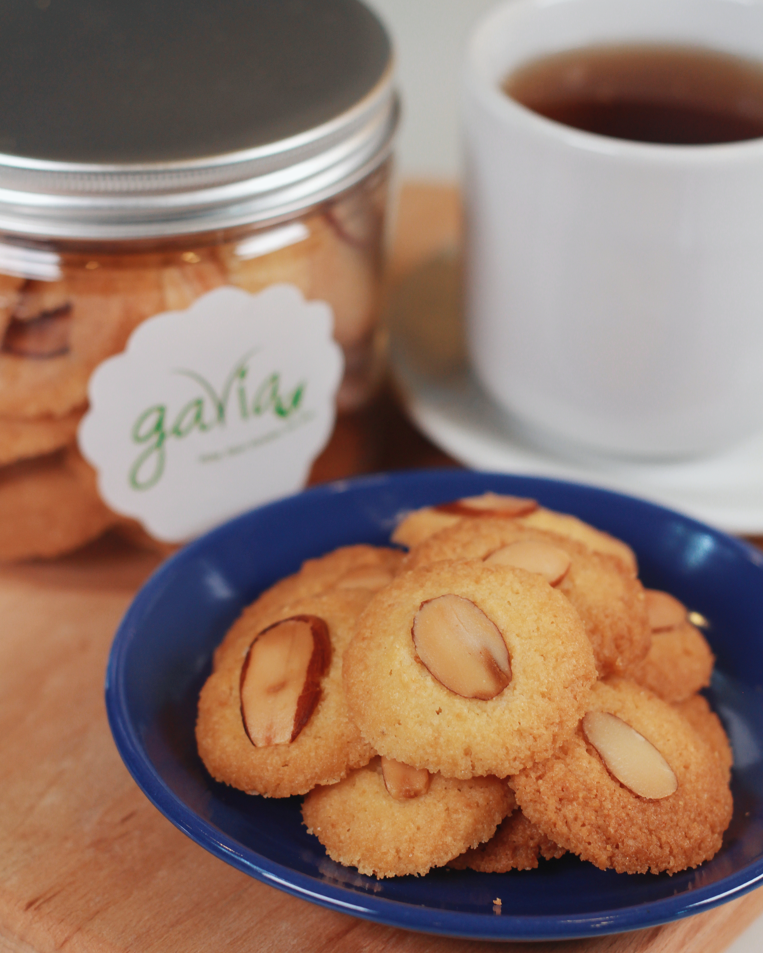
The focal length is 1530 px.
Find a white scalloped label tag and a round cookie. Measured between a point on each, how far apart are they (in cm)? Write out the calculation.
White scalloped label tag: at (213, 409), depth: about 28.8 cm
Round cookie: at (449, 715), depth: about 22.6 cm
Offset in the image plane: about 6.3 cm
Depth offset = 28.8 - 22.6 = 6.2 cm
Distance = sqrt(offset in the image plane^2 + depth offset^2) = sqrt(6.3^2 + 6.2^2) = 8.8 cm
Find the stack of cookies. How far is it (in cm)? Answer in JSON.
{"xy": [474, 699], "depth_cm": 22.7}
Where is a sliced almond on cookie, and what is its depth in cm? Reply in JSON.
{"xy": [283, 678], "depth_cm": 24.1}
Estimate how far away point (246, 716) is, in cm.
24.0
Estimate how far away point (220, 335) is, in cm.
28.1
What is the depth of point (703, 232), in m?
0.28
